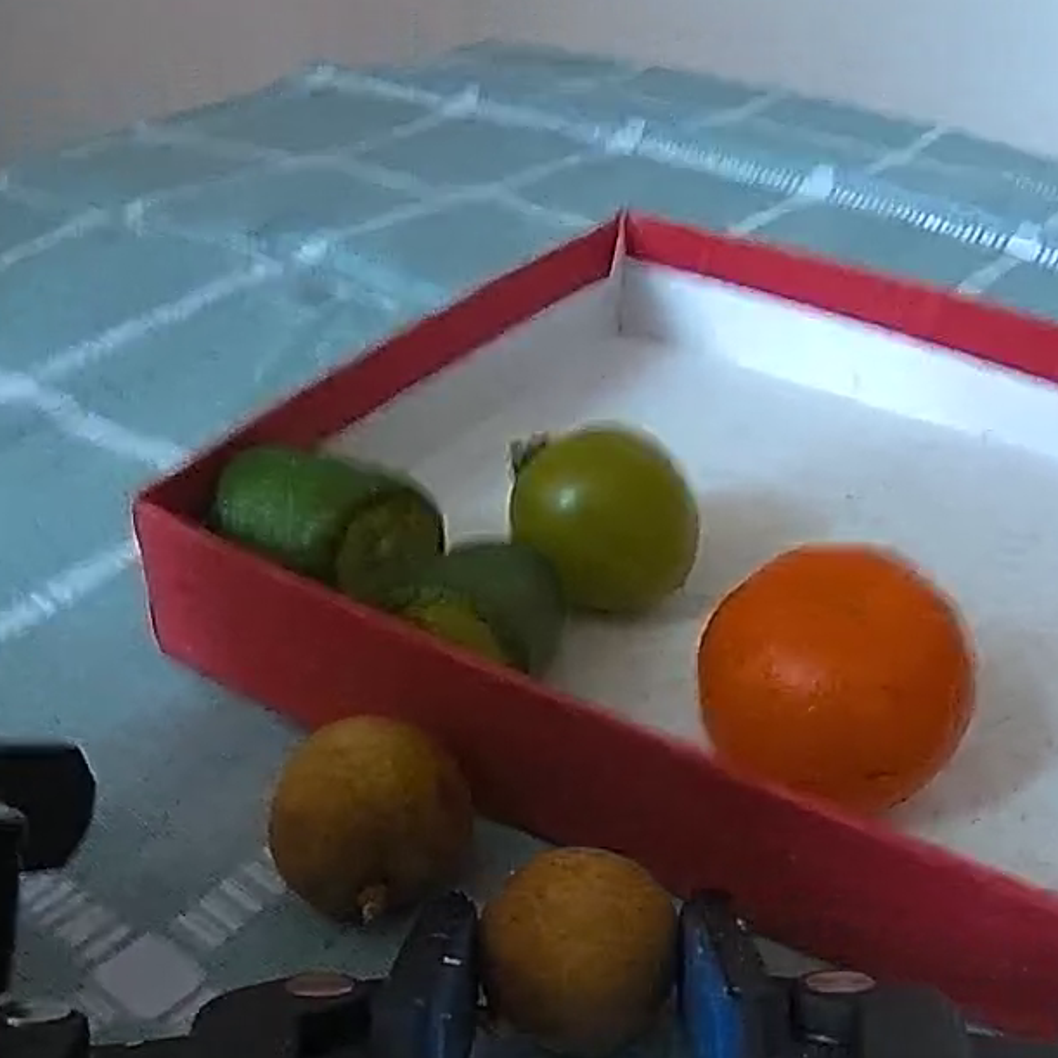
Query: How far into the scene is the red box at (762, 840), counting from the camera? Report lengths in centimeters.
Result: 17.5
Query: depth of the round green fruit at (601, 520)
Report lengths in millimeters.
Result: 233
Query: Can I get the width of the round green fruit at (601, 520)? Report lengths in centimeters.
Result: 3.5
